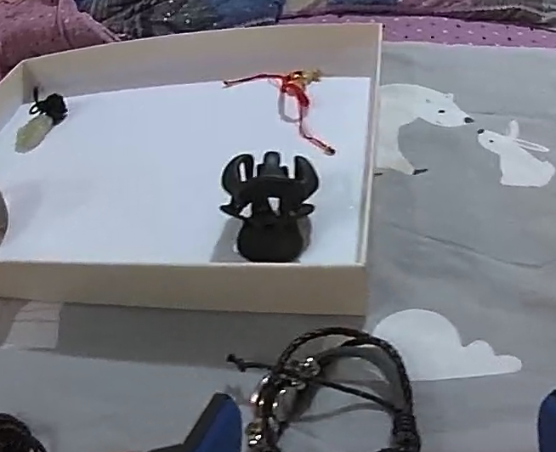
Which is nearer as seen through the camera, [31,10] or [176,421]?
[176,421]

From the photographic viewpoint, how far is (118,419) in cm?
20.5

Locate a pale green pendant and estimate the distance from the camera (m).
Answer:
(37, 130), 0.378 m

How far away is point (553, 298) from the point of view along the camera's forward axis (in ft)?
0.69

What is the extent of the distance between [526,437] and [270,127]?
243 mm

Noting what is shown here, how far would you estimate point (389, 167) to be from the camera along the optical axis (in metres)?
0.29

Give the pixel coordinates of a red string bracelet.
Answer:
(301, 96)

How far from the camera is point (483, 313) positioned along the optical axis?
213mm

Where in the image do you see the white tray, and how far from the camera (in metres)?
(114, 287), 0.236 metres

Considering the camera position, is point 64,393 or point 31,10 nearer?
point 64,393

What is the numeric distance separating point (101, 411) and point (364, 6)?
41.56 inches

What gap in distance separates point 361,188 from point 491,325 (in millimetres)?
108

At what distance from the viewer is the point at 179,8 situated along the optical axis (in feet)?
3.78

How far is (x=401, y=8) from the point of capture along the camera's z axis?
1042 millimetres

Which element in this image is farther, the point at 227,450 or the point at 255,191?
the point at 255,191

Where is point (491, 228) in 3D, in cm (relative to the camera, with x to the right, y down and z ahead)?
(10.6, 0.1, 24.6)

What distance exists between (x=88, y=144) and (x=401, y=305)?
0.26 meters

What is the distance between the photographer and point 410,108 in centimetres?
33.2

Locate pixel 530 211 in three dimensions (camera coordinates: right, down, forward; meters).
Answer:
(0.129, -0.008, 0.249)

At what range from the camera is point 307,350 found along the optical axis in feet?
0.71
